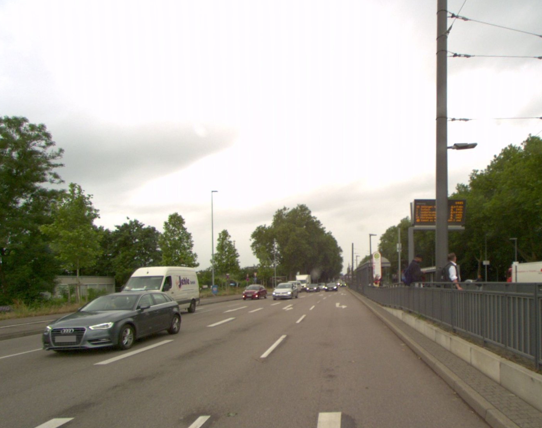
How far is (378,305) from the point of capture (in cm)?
1759

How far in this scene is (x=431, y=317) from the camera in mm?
7251

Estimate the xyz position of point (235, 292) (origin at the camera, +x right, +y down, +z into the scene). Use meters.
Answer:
(-4.39, 10.20, 46.08)

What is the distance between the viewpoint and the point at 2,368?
8.40 m

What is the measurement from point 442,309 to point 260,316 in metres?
11.6

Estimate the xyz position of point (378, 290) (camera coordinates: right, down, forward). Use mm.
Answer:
(5855, 4088, 18258)

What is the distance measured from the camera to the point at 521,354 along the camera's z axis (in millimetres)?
3420

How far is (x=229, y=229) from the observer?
4907 centimetres

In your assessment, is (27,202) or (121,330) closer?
(121,330)

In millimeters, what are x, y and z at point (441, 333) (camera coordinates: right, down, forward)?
(3600, 2472, 6696)

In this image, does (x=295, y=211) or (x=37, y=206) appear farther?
(x=295, y=211)

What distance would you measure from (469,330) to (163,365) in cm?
602

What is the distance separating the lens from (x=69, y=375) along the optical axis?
723 cm

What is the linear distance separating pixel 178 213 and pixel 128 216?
48.3 m

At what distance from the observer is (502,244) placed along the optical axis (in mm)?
48637

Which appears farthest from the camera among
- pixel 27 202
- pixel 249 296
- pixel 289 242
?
pixel 289 242

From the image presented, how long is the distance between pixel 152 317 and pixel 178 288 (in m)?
9.10

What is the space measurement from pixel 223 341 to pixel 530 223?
49.7m

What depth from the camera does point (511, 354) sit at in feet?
11.6

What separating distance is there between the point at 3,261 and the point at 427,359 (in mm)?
36795

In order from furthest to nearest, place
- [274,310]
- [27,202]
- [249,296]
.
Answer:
1. [27,202]
2. [249,296]
3. [274,310]

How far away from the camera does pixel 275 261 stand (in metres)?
75.7

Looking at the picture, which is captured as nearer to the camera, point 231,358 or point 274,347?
point 231,358
